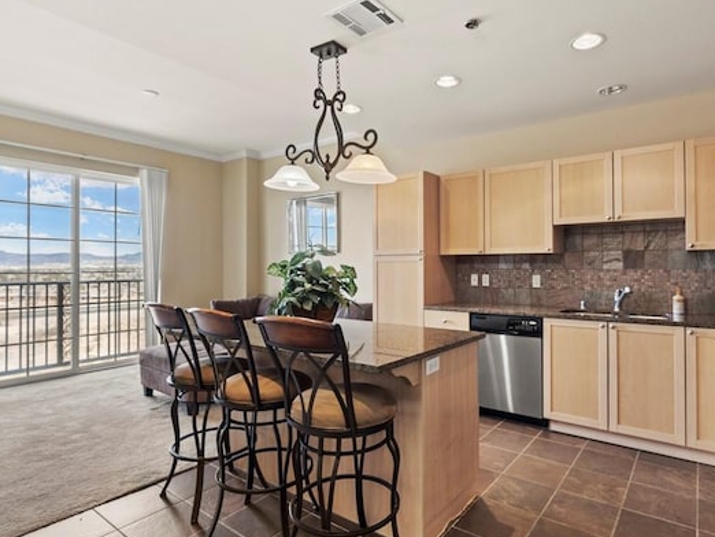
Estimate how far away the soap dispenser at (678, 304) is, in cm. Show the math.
Edge pixels: (678, 287), (678, 321)
Physical span ≈ 25.8 cm
Span in the image = 321 − 287 = 34 px
Focal length ≈ 420 px
Distance from the camera = focal length × physical span ÷ span in the image = 420 × 25.8 ÷ 34 = 318.7 cm
